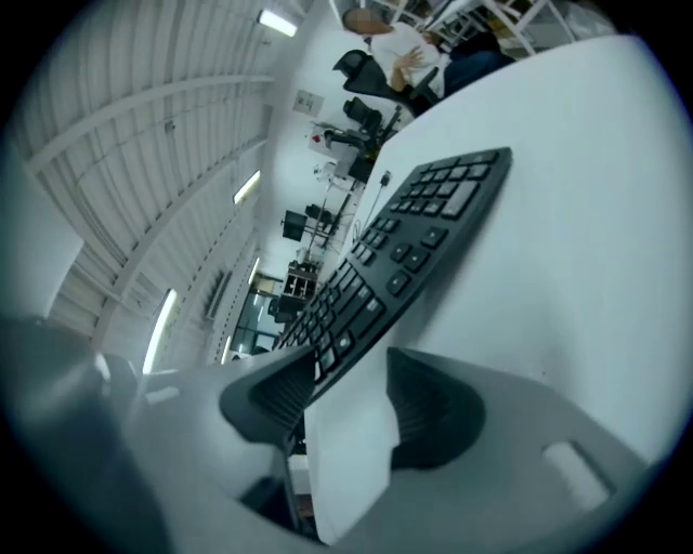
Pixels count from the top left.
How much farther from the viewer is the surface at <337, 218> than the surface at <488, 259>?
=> 16.3 ft
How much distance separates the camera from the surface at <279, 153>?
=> 11.8 ft
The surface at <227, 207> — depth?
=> 10.9 ft
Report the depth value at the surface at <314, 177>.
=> 13.5 ft
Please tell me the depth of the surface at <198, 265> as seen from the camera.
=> 9.2 ft
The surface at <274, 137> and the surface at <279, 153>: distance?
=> 1.4 ft
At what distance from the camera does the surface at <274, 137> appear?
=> 10.7 ft
